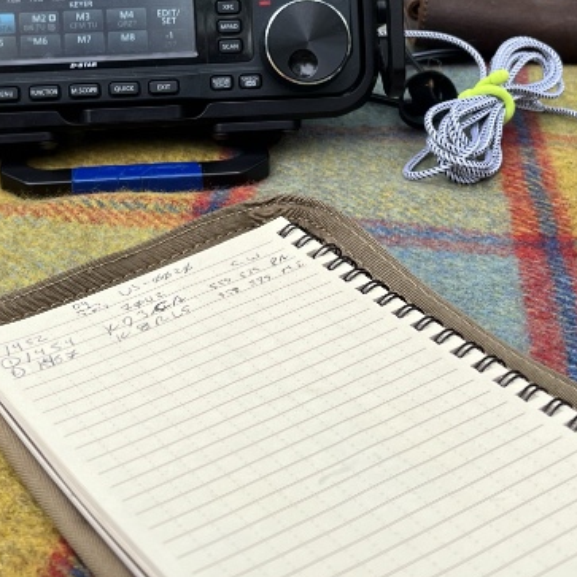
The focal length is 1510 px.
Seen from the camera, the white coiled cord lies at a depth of 651 mm.
